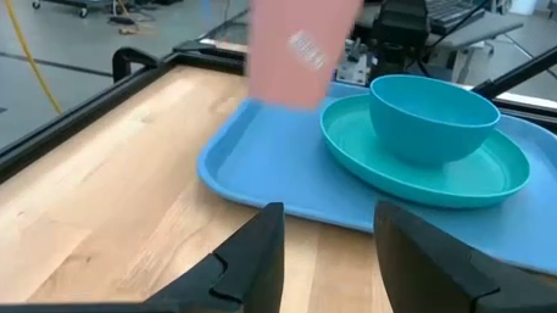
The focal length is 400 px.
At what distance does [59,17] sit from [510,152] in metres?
4.43

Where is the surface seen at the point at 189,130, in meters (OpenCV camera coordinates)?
(-0.115, -0.033, 0.516)

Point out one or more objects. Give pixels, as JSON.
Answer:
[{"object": "bowl", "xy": [432, 116]}]

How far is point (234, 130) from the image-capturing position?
0.49 meters

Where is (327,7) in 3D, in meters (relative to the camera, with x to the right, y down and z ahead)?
(0.029, -0.088, 0.230)

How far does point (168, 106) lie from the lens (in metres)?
0.57

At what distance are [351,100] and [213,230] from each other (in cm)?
28.8

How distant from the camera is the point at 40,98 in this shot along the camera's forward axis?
243.8 cm

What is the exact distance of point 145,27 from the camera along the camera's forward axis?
3.92m

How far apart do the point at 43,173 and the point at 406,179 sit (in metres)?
0.39

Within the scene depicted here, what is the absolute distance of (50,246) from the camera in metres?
0.33

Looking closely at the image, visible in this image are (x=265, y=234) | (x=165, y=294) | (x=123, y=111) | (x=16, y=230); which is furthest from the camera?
(x=123, y=111)

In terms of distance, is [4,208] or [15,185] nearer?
[4,208]

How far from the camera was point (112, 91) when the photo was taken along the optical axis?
21.70 inches

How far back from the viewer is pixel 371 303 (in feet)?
1.01

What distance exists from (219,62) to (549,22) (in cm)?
532.9

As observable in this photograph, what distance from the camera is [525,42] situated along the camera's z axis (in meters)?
3.77
